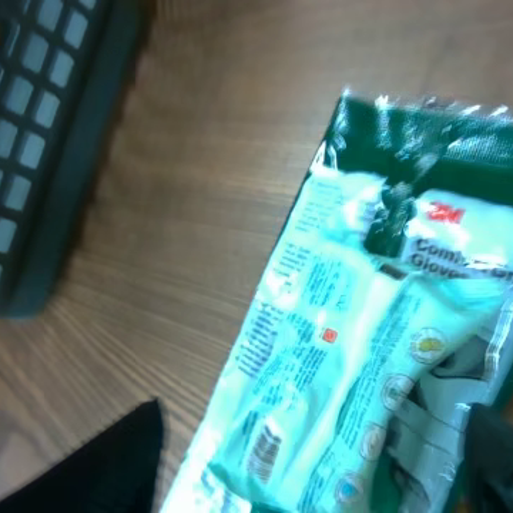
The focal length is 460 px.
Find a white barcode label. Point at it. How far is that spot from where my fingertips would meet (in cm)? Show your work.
Where the fingertips would meet: at (312, 425), depth ≈ 9.5 cm
White barcode label: at (262, 458), depth ≈ 18.7 cm
Ahead = object depth - fingertip depth = 18.7 - 9.5 = 9.2 cm
Right of the fingertips ≈ -2.0 cm
Down from the fingertips ≈ 4.7 cm
Straight-line distance = sqrt(ahead^2 + right^2 + down^2) = sqrt(9.2^2 + (-2.0)^2 + 4.7^2) = 10.5 cm
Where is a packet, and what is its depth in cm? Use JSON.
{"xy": [458, 187], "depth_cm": 19.8}
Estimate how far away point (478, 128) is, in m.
0.207
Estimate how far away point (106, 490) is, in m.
0.068
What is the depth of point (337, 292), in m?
0.187
